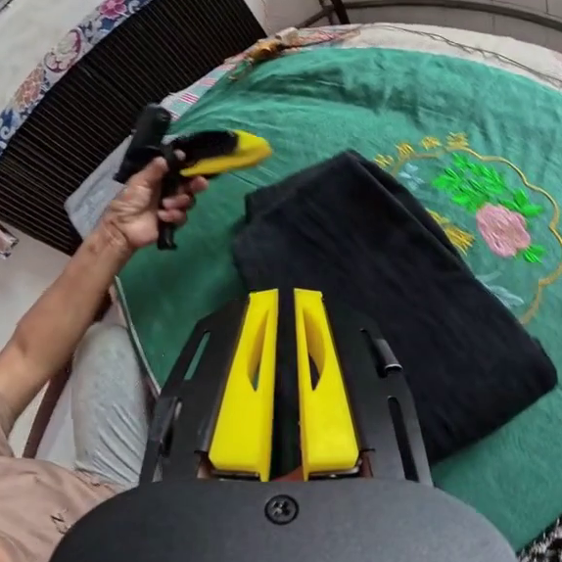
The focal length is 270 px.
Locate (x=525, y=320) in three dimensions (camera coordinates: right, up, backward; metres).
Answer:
(0.258, -0.038, -0.220)

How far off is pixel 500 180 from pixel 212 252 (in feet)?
1.524

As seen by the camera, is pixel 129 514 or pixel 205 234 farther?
pixel 205 234

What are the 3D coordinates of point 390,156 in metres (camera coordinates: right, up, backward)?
(0.170, 0.200, -0.395)

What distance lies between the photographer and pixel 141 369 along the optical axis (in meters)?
0.476

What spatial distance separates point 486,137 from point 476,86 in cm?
13.4

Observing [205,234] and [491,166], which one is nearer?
[491,166]

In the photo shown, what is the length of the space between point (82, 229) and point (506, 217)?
1061mm

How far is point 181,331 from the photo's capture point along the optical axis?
434 mm

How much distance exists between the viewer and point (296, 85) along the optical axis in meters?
0.619

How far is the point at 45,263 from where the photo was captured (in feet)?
3.671

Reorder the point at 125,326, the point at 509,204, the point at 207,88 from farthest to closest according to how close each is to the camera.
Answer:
the point at 207,88, the point at 125,326, the point at 509,204

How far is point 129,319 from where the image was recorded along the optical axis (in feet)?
1.702

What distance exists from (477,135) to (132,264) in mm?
730

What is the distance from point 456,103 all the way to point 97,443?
89.0cm

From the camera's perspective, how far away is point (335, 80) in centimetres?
54.0

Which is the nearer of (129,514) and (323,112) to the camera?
(129,514)

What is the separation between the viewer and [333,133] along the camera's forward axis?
18.56 inches

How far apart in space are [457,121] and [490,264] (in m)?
0.262

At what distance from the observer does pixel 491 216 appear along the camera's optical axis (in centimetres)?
28.2

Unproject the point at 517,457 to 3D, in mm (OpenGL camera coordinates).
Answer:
(230, -168, -170)

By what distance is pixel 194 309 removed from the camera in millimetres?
440

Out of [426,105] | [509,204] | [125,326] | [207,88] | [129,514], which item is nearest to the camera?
[129,514]
